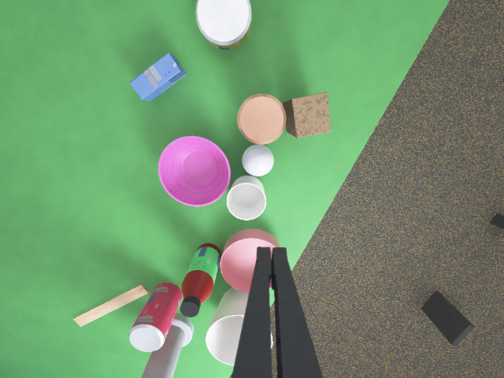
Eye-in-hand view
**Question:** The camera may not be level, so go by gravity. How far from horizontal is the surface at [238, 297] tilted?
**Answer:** about 79°

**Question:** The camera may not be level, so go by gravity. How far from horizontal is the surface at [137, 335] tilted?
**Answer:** about 0°

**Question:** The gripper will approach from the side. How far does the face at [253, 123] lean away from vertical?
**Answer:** about 90°

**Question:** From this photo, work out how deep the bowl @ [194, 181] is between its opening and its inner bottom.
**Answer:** about 1.6 inches

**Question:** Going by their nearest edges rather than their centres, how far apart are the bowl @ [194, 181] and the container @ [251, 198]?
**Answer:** about 0.2 inches

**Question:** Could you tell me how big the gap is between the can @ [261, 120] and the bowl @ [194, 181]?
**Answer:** about 2.0 inches

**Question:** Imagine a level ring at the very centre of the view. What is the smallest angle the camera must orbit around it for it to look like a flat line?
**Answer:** about 73°

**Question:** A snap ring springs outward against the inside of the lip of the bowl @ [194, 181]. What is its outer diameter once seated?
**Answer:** about 4.7 inches

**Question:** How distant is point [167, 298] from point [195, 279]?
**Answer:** about 5.7 inches

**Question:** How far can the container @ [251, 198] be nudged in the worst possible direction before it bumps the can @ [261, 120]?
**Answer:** about 2.9 inches

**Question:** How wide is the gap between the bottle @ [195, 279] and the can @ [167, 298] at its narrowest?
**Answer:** about 3.3 inches

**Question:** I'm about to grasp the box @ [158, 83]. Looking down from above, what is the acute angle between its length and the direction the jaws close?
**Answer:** about 33°

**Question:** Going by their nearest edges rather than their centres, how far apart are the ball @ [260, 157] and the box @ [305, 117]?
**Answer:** about 1.7 inches

